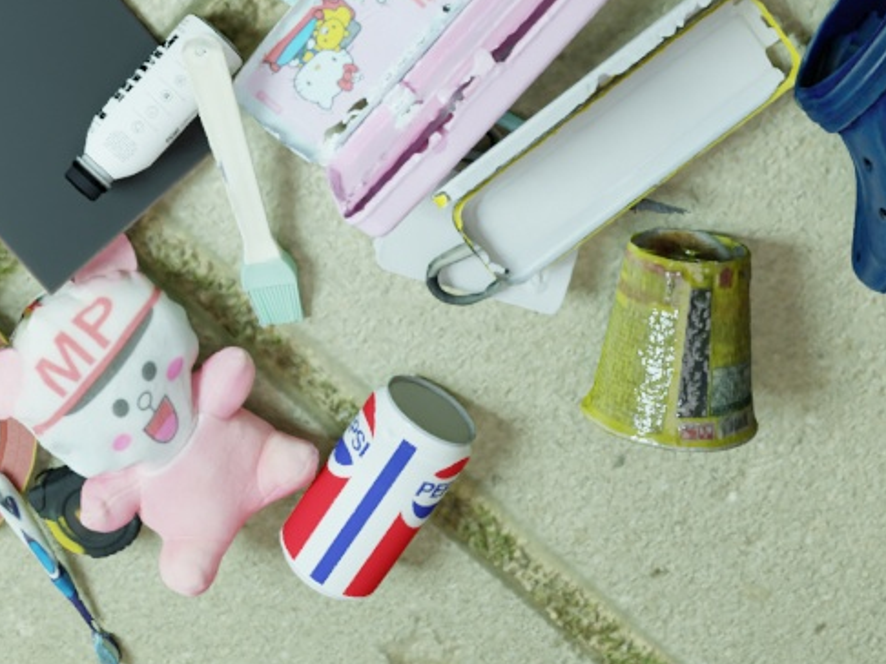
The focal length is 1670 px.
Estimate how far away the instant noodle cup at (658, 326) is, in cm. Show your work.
Edge pixels: (667, 229), (669, 447)
Actual size across the view ≈ 12.5 cm
Apparent size = sqrt((669 - 667)^2 + (447 - 229)^2) = 218 px
Distance from the camera = focal length * actual size / apparent size = 1670 * 12.5 / 218 = 95.8 cm
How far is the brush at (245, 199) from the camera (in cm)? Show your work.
Edge pixels: (204, 34), (280, 324)
Actual size across the view ≈ 17.0 cm
Apparent size = sqrt((280 - 204)^2 + (324 - 34)^2) = 300 px
Distance from the camera = focal length * actual size / apparent size = 1670 * 17.0 / 300 = 94.6 cm
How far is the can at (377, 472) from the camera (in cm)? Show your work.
Edge pixels: (445, 390), (309, 586)
Actual size across the view ≈ 14.6 cm
Apparent size = sqrt((445 - 309)^2 + (586 - 390)^2) = 239 px
Distance from the camera = focal length * actual size / apparent size = 1670 * 14.6 / 239 = 102.0 cm
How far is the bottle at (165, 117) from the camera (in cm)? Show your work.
Edge pixels: (220, 32), (77, 189)
Actual size across the view ≈ 11.7 cm
Apparent size = sqrt((220 - 77)^2 + (189 - 32)^2) = 212 px
Distance from the camera = focal length * actual size / apparent size = 1670 * 11.7 / 212 = 92.2 cm
